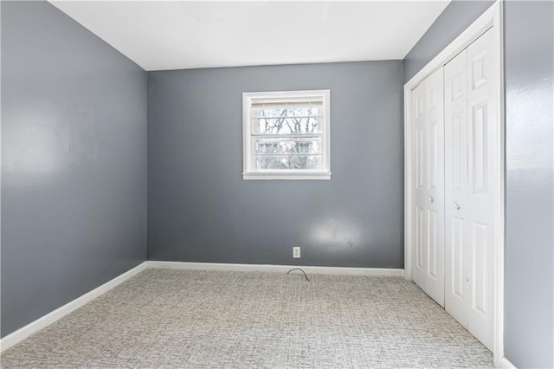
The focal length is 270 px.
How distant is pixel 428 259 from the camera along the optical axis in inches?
102

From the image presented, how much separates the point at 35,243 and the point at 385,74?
358cm

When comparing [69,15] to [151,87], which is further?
[151,87]

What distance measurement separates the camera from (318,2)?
2.07 m

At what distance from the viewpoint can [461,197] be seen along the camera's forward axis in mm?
2014

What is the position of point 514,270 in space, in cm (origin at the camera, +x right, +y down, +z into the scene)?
(126, 46, 145)

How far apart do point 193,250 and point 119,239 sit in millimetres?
820

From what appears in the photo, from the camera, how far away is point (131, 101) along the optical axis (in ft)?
10.1

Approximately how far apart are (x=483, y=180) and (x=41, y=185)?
10.1 feet

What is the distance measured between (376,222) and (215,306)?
1.94m

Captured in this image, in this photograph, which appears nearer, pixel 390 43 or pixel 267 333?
pixel 267 333

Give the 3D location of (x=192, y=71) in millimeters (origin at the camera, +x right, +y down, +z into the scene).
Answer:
(-1030, -1379, 3340)

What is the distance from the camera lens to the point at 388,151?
3104 mm

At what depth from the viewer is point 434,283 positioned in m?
2.44

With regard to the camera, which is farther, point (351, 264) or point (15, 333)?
point (351, 264)

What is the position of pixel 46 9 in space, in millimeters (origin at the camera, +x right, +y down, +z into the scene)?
(-1717, -1305, 2037)

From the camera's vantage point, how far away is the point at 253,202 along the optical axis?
328cm

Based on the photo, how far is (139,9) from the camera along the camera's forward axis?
2156mm

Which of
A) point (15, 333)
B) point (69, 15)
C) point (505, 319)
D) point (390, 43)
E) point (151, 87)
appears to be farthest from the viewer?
point (151, 87)

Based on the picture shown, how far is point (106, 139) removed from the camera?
2709 millimetres

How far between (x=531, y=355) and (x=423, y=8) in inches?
93.1

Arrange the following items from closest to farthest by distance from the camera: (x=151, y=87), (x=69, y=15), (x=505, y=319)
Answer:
(x=505, y=319) < (x=69, y=15) < (x=151, y=87)

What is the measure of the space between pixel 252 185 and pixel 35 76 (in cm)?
210
